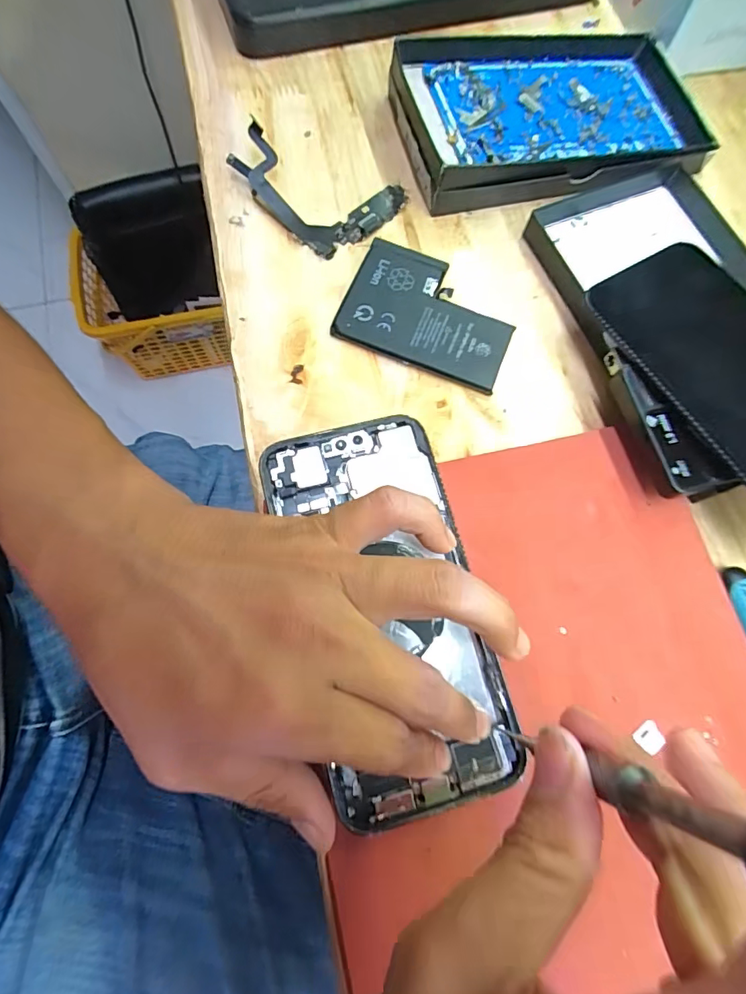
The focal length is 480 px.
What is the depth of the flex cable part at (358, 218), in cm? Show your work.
Edges: (227, 157), (382, 226)
Actual size ≈ 9.6 cm
Size in pixels = sqrt((382 - 227)^2 + (226 - 157)^2) = 170 px
Distance = focal length * actual size / size in pixels = 480 * 9.6 / 170 = 27.1 cm
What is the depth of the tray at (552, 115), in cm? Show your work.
Edges: (399, 133), (682, 87)
Actual size ≈ 16.6 cm
Size in pixels = sqrt((682 - 399)^2 + (133 - 87)^2) = 287 px
Distance = focal length * actual size / size in pixels = 480 * 16.6 / 287 = 27.8 cm
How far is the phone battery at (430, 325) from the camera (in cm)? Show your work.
Edges: (349, 285), (509, 346)
Actual size ≈ 9.0 cm
Size in pixels = sqrt((509 - 349)^2 + (346 - 285)^2) = 171 px
Distance = focal length * actual size / size in pixels = 480 * 9.0 / 171 = 25.3 cm
